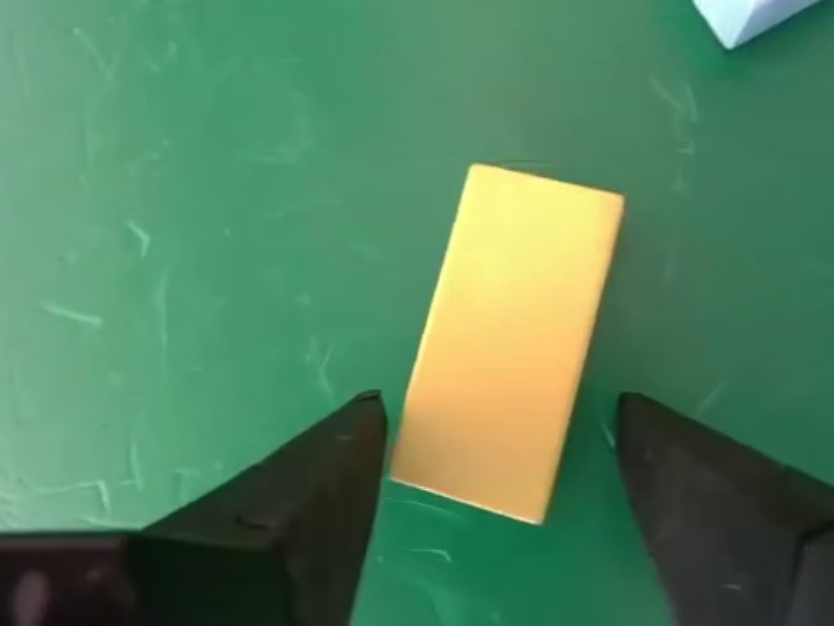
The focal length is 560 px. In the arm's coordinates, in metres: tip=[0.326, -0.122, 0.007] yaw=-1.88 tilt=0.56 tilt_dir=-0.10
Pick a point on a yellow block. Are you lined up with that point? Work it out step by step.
Yellow block: at (506, 339)
Going straight down, the gripper lands at: (503, 416)
Offset right in the image ≈ 0.002 m
Offset up in the image ≈ 0.011 m
Image right, in the arm's axes = (cos(yaw), sin(yaw)) = (cos(-1.88), sin(-1.88)) = (-0.304, -0.953)
Image up, in the arm's axes = (-sin(yaw), cos(yaw)) = (0.953, -0.304)
Move = offset right * image right + offset up * image up = 0.002 * (-0.304, -0.953) + 0.011 * (0.953, -0.304) = (0.010, -0.005) m
Target = tip + move = (0.326, -0.122) + (0.010, -0.005) = (0.336, -0.127) m
Distance to move = sqrt(0.010^2 + (-0.005)^2) = 0.011 m
Lined up (within 0.02 m)? 0.011 < 0.02, so yes
